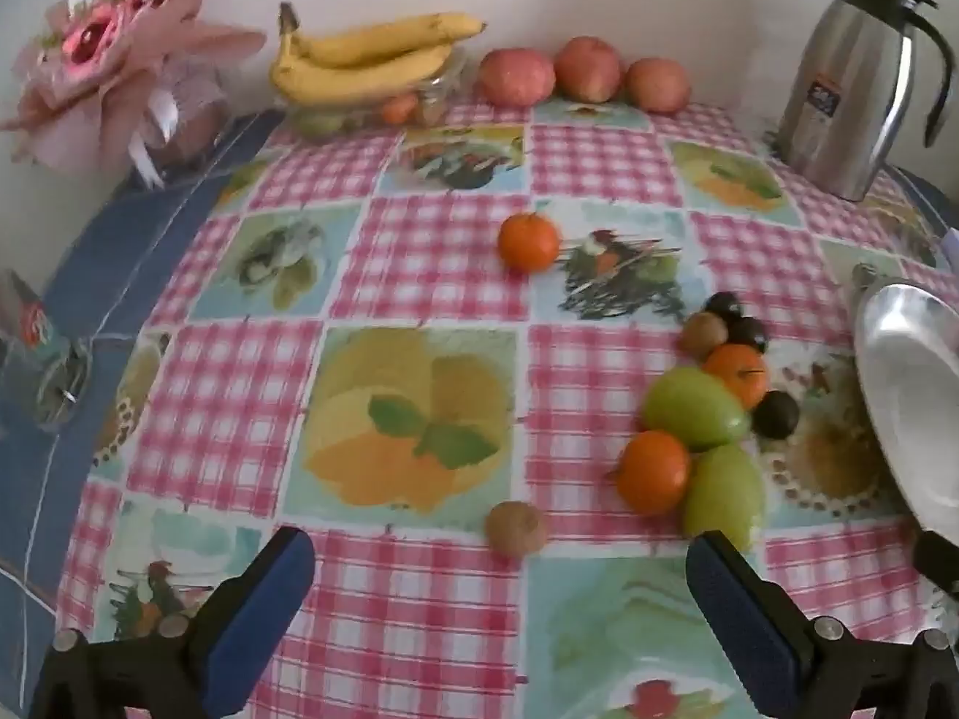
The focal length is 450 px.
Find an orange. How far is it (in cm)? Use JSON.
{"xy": [653, 466], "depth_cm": 18.0}
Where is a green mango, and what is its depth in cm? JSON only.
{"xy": [689, 403], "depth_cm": 19.1}
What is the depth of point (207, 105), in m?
0.341
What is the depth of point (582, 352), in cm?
23.2
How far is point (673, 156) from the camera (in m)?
0.325
